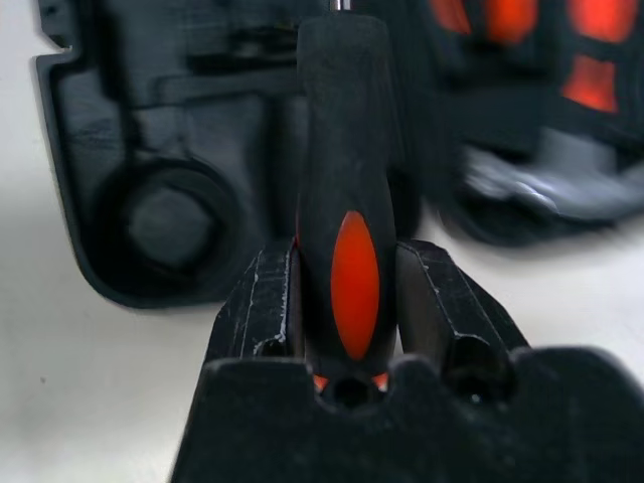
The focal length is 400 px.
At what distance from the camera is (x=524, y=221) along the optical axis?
0.553ft

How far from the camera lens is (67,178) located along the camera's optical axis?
149mm

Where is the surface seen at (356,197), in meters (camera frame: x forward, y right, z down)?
(0.093, 0.009, -0.010)

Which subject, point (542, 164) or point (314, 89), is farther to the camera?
point (542, 164)

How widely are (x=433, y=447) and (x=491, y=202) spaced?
0.462ft

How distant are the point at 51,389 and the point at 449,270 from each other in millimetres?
168

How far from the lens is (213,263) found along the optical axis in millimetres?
151

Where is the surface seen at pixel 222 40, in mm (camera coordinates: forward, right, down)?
(166, -40, -82)

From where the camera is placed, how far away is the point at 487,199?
0.557 ft

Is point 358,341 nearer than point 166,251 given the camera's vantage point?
Yes

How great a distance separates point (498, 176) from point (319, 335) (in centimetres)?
12.0

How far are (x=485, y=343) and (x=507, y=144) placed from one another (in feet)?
0.441

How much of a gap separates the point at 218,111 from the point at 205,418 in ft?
0.434

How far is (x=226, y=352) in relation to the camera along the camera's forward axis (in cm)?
6.1

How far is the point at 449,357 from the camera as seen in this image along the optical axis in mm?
64

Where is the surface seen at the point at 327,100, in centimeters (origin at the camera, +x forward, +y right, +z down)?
(9.9, 0.2, -3.4)

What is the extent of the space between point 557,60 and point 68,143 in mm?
203

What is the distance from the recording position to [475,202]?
0.169 metres

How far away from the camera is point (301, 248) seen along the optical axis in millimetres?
96

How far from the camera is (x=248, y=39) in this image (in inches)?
6.55

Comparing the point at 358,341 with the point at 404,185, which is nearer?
the point at 358,341
